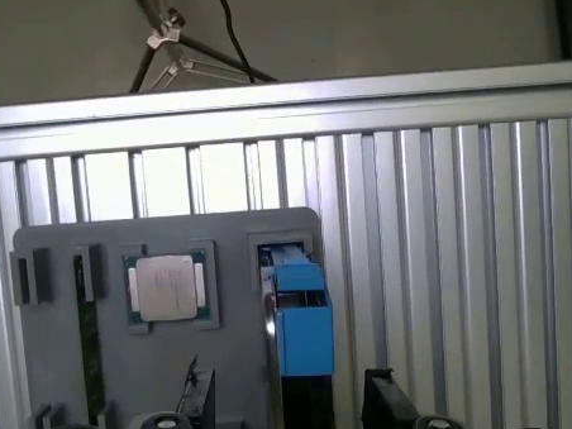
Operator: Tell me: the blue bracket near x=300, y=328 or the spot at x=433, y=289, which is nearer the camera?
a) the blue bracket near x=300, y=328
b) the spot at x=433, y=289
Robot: a)
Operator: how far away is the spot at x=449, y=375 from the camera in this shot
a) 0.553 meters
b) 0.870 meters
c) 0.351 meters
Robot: c)
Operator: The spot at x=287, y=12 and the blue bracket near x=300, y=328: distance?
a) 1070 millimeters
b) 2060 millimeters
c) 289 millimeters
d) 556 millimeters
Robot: a)
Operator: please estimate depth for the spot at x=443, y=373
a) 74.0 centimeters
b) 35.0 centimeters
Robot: b)
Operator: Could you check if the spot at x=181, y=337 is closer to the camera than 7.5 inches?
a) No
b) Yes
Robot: a)
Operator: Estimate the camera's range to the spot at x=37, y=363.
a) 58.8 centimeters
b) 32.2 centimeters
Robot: b)
